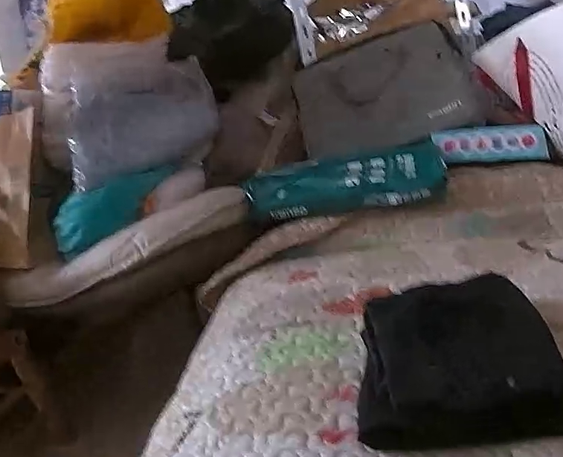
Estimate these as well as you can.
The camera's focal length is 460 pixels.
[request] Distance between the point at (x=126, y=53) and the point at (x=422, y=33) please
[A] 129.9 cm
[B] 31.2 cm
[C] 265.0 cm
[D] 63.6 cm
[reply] D
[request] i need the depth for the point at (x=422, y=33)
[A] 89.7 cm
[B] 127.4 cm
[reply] A
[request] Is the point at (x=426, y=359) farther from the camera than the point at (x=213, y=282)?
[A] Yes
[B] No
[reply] B
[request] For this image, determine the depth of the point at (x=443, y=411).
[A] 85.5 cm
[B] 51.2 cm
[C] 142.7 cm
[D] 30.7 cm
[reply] D
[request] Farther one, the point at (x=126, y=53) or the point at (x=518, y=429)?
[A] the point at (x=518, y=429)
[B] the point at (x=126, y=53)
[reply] B
